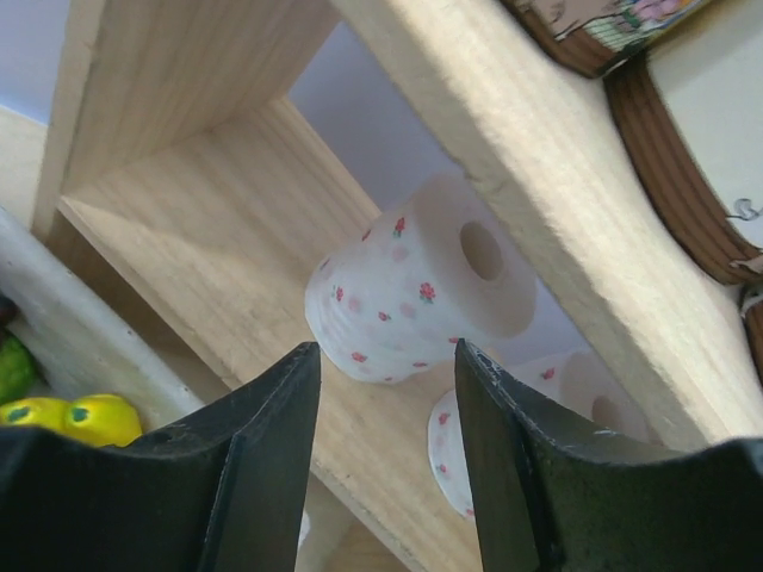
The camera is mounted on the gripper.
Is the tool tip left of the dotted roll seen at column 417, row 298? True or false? True.
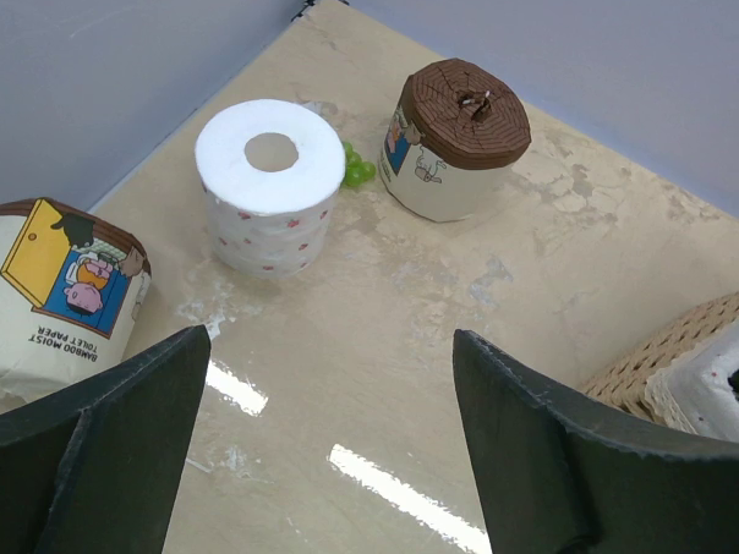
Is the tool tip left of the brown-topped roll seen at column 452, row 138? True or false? True.
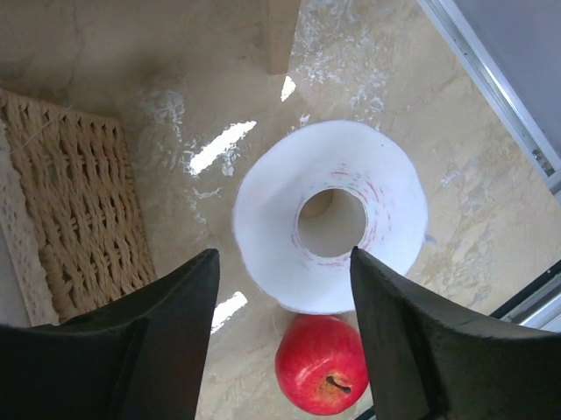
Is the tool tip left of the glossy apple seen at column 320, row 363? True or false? True.
